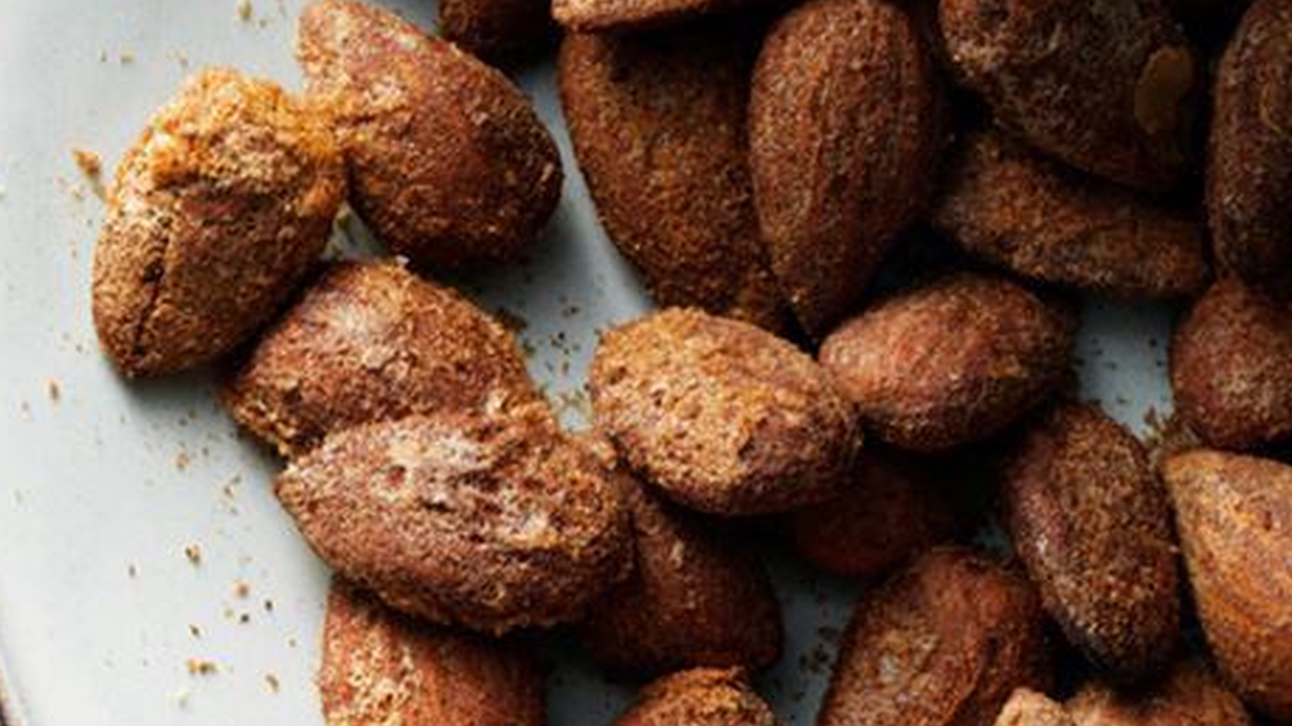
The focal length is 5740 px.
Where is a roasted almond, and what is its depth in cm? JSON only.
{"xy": [465, 516], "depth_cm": 41.5}
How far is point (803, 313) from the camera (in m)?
0.425
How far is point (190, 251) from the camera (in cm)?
41.7
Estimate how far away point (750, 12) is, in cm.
42.7
